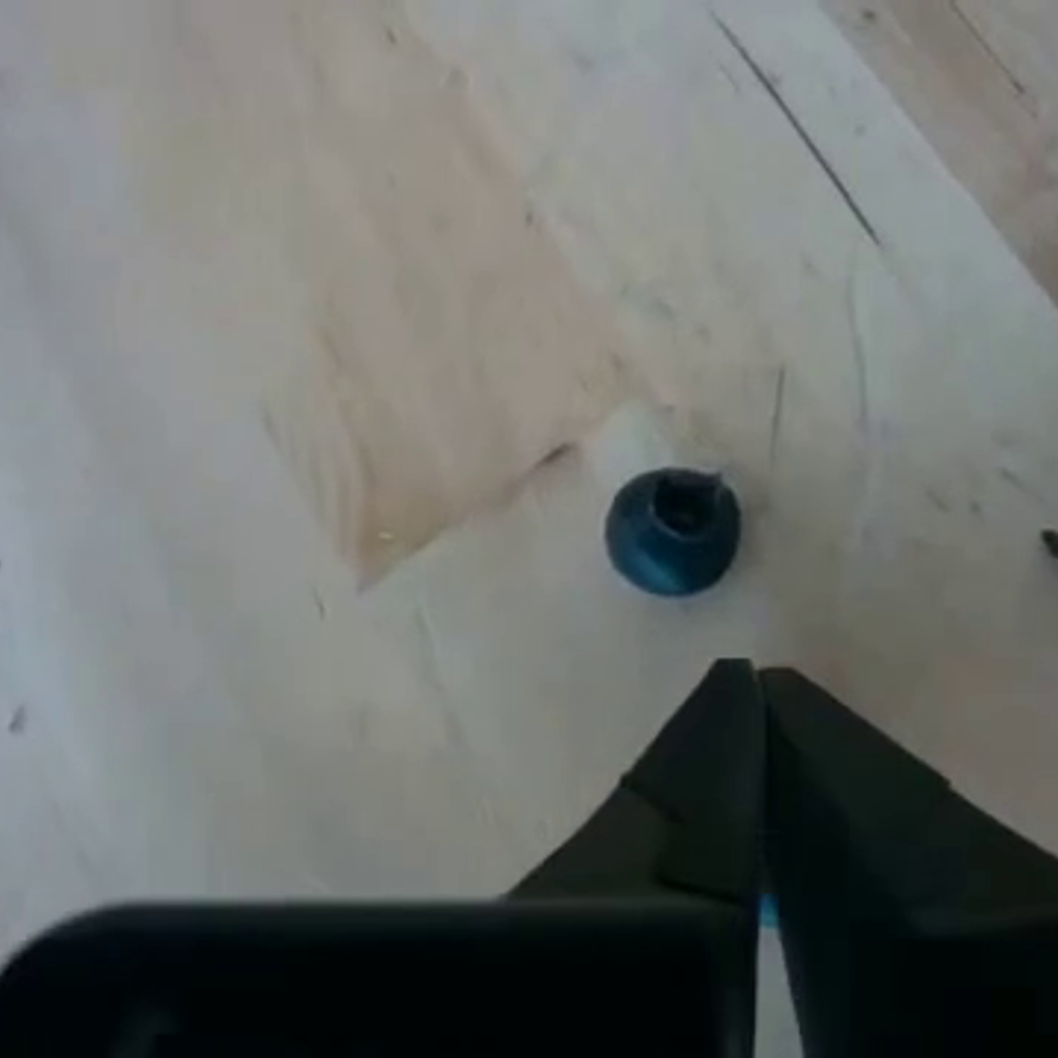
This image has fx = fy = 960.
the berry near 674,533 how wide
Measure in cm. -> 1.6 centimetres
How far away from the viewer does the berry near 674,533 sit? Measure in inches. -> 4.3 inches
